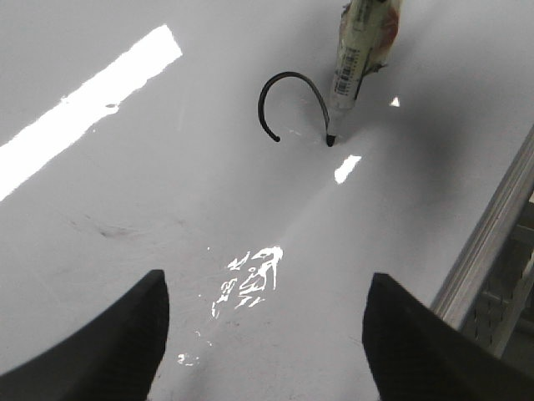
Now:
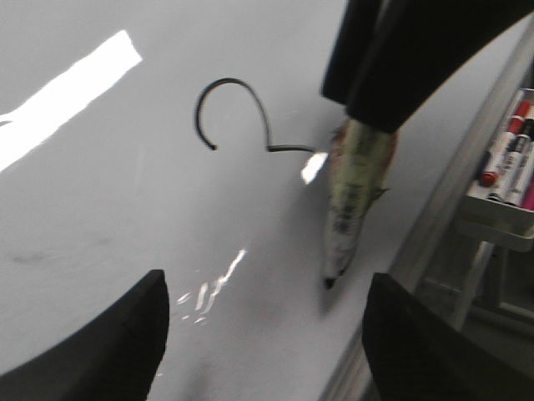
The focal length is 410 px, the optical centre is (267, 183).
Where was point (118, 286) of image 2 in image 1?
[192, 263]
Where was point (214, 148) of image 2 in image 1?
[277, 140]
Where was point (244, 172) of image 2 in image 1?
[305, 163]
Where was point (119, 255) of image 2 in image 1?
[193, 235]
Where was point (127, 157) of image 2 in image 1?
[199, 146]
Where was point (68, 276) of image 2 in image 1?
[149, 251]
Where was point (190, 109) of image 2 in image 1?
[256, 103]
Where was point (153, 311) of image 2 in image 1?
on the gripper
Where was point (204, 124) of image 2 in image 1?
[269, 116]
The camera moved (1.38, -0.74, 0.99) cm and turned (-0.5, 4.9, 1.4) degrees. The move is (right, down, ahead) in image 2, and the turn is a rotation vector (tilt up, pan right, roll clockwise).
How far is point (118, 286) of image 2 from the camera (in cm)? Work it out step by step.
Match in image 1: (192, 263)
Lens distortion: small
Without the rotation = (192, 263) rotated by (0.5, -4.9, -1.4) degrees = (157, 263)
Shift in x = 157 - 118 = 39 px
Pixels from centre = 157 - 267 = -110 px
Depth = (focal length × move right - pixels from centre × move ahead) / shift = (410 × 1.38 - (-110) × 0.99) / 39 = (565.8 - (-108.9)) / 39 = 674.7 / 39 = 17.3 cm
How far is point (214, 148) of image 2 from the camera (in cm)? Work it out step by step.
Match in image 1: (277, 140)
Lens distortion: small
Without the rotation = (277, 140) rotated by (0.5, -4.9, -1.4) degrees = (241, 136)
Shift in x = 241 - 214 = 27 px
Pixels from centre = 241 - 267 = -26 px
Depth = (focal length × move right - pixels from centre × move ahead) / shift = (410 × 1.38 - (-26) × 0.99) / 27 = (565.8 - (-25.74)) / 27 = 591.54 / 27 = 21.9 cm
